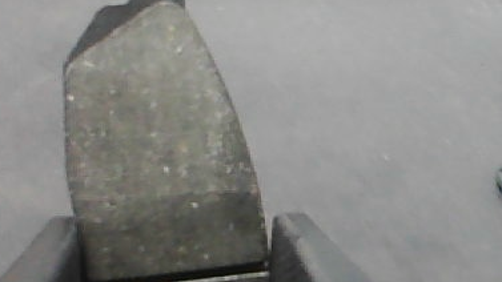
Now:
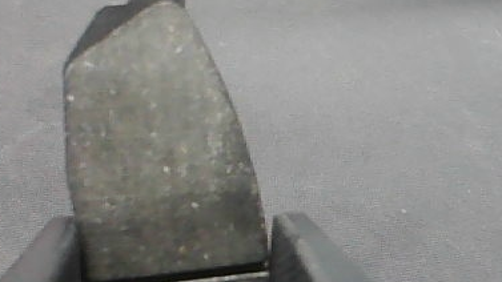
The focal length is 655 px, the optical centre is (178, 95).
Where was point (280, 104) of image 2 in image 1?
[273, 62]
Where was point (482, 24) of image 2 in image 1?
out of view
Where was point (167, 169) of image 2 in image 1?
moved
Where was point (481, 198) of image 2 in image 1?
[459, 148]
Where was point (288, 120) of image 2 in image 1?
[280, 76]
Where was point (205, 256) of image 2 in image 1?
moved
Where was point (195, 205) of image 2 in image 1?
moved
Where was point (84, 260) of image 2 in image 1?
on the gripper
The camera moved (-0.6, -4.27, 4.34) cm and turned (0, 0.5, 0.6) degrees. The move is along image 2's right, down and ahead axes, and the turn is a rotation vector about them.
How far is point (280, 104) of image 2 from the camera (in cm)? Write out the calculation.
Match in image 1: (273, 62)
Lens distortion: small
With the camera's turn undone = (273, 62) rotated by (0, -0.5, -0.6) degrees = (267, 61)
Shift in y = 61 - 104 = -43 px
Pixels from centre = 61 - 95 = -34 px
Depth = (focal length * move down - pixels from centre * move ahead) / shift = (655 * (-4.27) - (-34) * 4.34) / (-43) = (-2796.85 - (-147.56)) / (-43) = -2649.29 / (-43) = 61.6 cm
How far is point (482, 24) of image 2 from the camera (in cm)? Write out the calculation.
Match in image 1: out of view, so can't triangulate
Depth ~ 77.2 cm
